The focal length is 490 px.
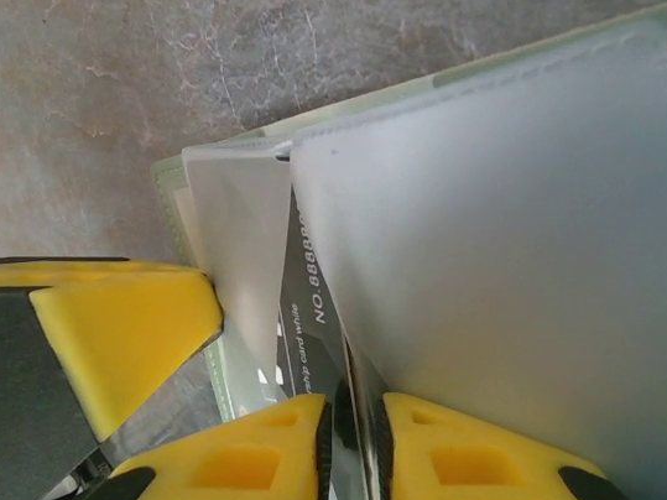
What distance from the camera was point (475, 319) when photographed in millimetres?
73

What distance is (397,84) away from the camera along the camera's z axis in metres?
0.07

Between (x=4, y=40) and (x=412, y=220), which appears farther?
(x=4, y=40)

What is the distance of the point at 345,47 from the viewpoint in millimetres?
78

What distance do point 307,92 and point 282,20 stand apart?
0.044ft

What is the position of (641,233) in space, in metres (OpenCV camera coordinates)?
(0.036, -0.002, 0.054)

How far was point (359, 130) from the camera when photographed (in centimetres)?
7.9

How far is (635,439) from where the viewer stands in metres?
0.06

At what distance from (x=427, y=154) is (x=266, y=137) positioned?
0.139 ft

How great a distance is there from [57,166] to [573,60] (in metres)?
0.23

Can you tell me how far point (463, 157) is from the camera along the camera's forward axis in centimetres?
6.7

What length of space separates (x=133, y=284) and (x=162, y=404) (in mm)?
135

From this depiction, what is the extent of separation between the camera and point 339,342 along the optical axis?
98mm

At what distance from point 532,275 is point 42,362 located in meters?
0.10

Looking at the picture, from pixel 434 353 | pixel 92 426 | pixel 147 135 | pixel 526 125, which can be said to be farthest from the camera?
pixel 147 135

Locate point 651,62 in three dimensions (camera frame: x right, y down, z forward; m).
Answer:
(0.033, -0.019, 0.048)

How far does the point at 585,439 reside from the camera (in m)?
0.07

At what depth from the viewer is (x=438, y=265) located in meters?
0.07

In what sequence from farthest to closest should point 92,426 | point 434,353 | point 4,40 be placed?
point 4,40 → point 92,426 → point 434,353

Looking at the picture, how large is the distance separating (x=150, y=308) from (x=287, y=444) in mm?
60

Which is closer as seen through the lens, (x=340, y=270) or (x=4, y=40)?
(x=340, y=270)

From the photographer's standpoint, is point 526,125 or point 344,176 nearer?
point 526,125

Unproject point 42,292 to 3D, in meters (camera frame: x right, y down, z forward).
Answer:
(-0.060, 0.009, 0.102)
